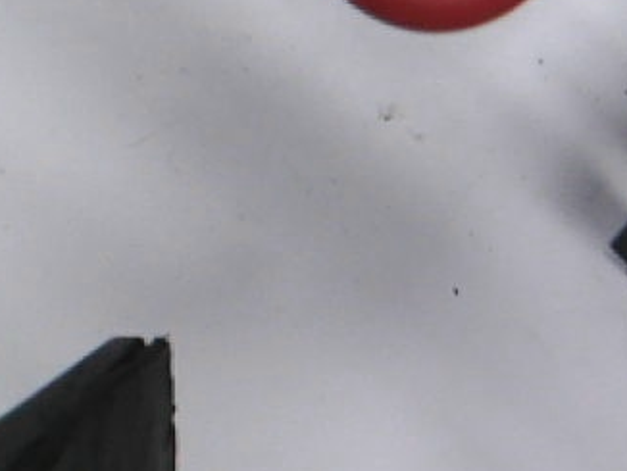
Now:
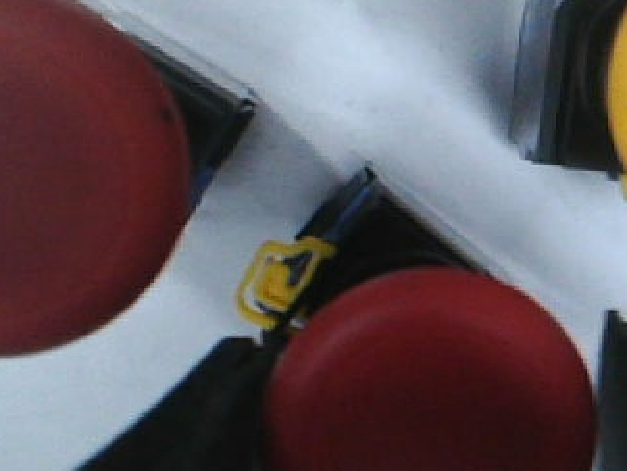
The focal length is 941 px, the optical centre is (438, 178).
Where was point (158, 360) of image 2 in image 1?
out of view
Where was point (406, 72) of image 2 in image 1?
out of view
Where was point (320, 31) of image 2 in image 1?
out of view
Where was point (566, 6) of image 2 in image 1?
out of view
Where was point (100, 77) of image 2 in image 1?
out of view
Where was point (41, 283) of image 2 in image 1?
out of view
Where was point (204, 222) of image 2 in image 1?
out of view
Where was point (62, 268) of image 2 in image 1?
out of view
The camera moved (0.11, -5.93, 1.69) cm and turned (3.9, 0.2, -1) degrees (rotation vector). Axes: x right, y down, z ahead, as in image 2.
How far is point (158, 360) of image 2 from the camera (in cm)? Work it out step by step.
Same point in image 1: out of view, so can't triangulate
Depth by eye ≈ 17.6 cm
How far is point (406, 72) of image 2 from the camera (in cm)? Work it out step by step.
Same point in image 1: out of view, so can't triangulate
Depth by eye ≈ 17.4 cm
